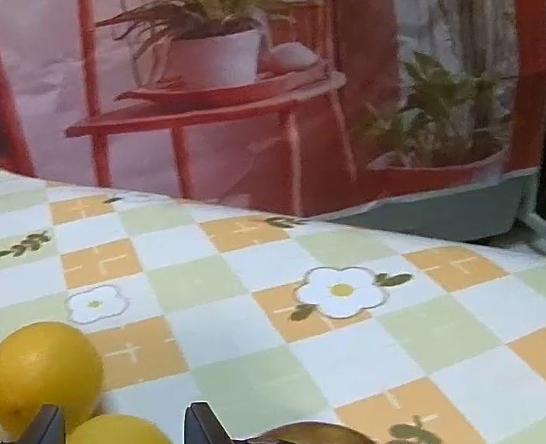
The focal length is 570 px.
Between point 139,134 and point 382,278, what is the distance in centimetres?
59.9

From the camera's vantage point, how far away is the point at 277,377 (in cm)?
28.7

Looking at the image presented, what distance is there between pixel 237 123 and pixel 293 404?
0.69 meters

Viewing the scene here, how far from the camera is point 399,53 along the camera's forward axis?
3.170ft

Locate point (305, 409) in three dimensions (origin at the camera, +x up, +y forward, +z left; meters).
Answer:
(-0.089, 0.267, -0.018)

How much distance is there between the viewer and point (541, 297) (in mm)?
333

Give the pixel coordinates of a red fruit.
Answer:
(311,437)

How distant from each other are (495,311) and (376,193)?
2.468ft

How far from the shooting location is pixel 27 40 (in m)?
0.74

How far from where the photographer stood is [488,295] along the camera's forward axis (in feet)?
1.11

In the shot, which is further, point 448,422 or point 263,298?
point 263,298

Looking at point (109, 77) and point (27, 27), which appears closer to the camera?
point (27, 27)

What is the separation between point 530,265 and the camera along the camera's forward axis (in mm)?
366

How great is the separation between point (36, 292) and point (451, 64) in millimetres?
885

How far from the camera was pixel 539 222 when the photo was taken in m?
1.24

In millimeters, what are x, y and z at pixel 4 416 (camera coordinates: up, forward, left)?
(-86, 221, 116)

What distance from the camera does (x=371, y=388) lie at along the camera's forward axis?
0.28 metres

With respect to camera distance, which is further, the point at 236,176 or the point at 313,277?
the point at 236,176
